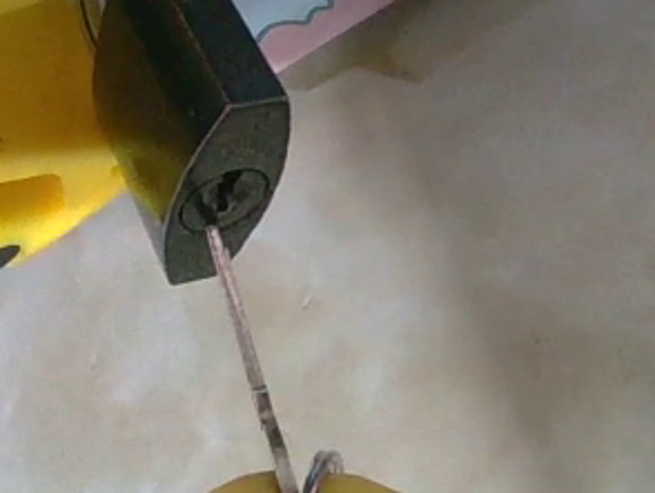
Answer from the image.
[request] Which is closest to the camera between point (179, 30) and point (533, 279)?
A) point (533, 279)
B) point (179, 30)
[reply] B)
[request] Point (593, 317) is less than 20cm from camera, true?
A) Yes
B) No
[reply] A)
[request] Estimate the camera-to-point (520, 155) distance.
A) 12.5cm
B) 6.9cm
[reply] A)
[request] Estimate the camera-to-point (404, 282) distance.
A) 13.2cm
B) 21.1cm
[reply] A)
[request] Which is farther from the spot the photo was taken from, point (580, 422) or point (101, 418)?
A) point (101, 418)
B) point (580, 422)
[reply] A)
